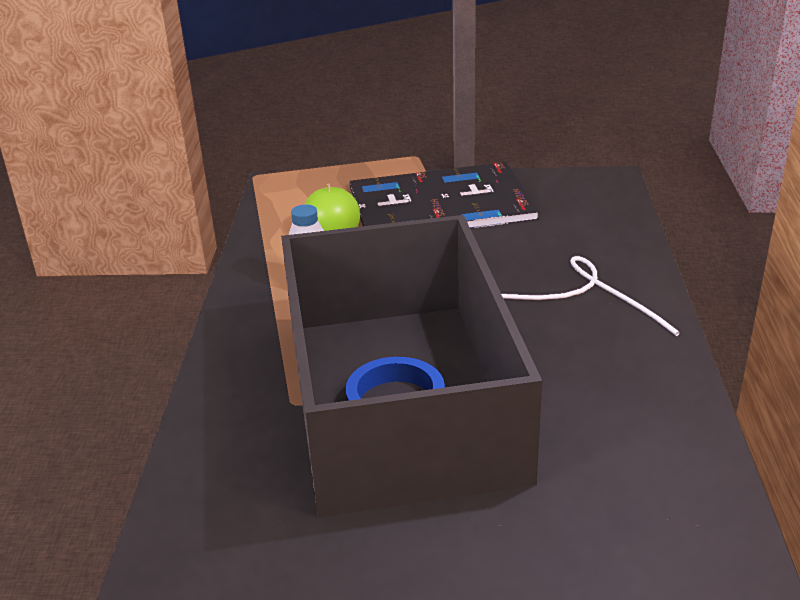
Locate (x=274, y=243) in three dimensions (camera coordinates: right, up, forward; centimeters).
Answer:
(-16.3, 7.4, 127.9)

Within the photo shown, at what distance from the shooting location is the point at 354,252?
1.068 metres

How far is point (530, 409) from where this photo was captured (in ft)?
2.763

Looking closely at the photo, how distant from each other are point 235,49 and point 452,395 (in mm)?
3634

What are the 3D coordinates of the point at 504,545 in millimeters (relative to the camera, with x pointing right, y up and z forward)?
(89, -208, 834)

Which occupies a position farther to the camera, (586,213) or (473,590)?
(586,213)

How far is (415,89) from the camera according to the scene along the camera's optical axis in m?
3.751

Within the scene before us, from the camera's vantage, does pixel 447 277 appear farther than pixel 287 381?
Yes

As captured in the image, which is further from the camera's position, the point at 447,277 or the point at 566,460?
the point at 447,277

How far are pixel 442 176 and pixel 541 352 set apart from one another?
0.420m

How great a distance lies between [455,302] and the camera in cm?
112.6

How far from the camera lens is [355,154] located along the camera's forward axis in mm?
3283

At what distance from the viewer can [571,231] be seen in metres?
1.277

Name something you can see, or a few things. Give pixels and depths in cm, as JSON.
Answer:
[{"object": "book", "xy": [446, 196], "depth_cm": 134.6}]

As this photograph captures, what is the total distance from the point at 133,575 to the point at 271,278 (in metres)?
0.468

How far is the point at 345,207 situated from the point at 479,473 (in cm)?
47.4

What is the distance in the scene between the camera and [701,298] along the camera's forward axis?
2.488 metres

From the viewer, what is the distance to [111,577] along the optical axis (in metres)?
0.821
